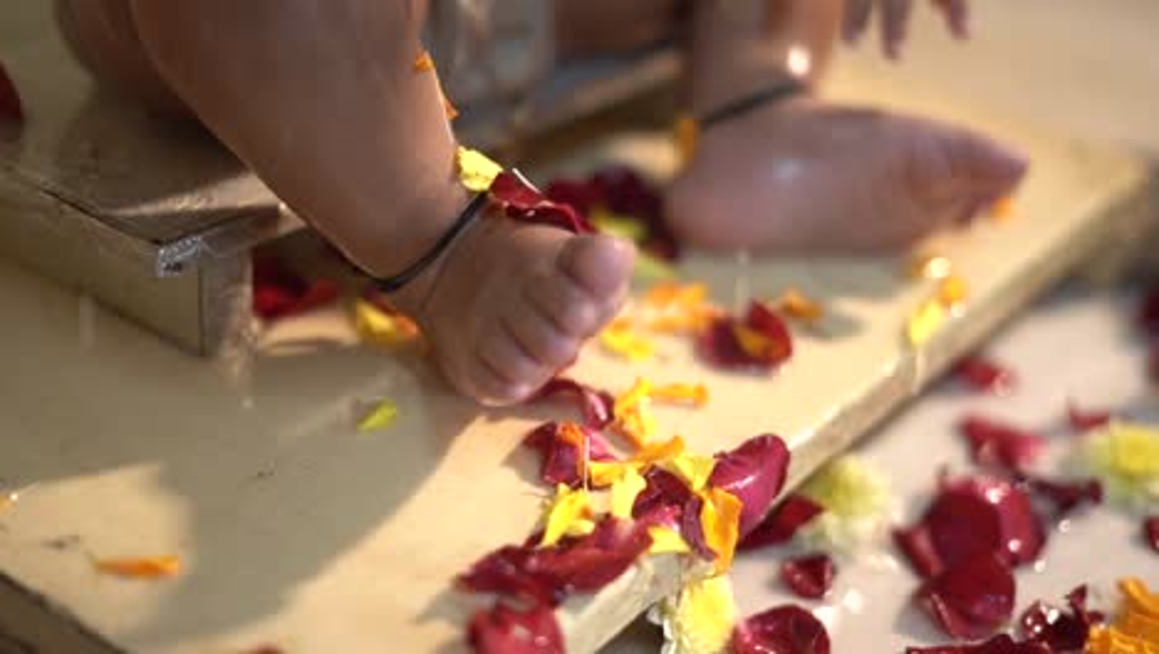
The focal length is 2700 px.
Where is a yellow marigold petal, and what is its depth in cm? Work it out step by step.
Location: (139, 568)
Opposite edges: (95, 566), (182, 566)
Apparent span = 182 − 95 = 87 px
Physical span ≈ 2.2 cm
Distance = focal length × physical span ÷ apparent span = 2700 × 2.2 ÷ 87 = 68.3 cm
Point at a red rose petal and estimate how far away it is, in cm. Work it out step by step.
Location: (974, 526)
Opposite edges: (895, 541), (1036, 516)
Apparent span = √((1036 − 895)² + (541 − 516)²) = 143 px
Physical span ≈ 4.2 cm
Distance = focal length × physical span ÷ apparent span = 2700 × 4.2 ÷ 143 = 79.3 cm
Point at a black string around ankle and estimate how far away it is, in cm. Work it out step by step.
Location: (437, 248)
Opposite edges: (380, 291), (489, 196)
Apparent span = √((489 − 380)² + (291 − 196)²) = 145 px
Physical span ≈ 3.9 cm
Distance = focal length × physical span ÷ apparent span = 2700 × 3.9 ÷ 145 = 72.6 cm
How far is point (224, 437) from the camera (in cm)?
73.4
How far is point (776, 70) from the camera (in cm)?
87.4
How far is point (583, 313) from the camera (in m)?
0.710
